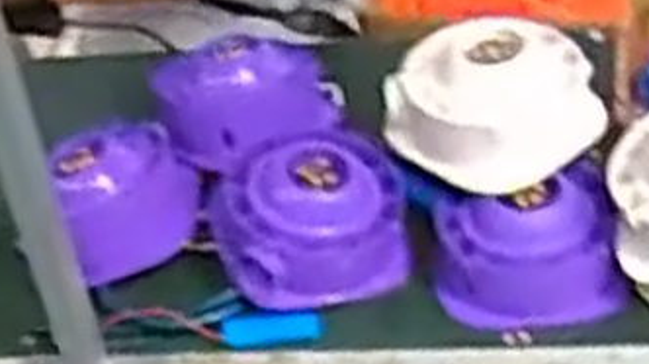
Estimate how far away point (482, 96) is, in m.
0.99
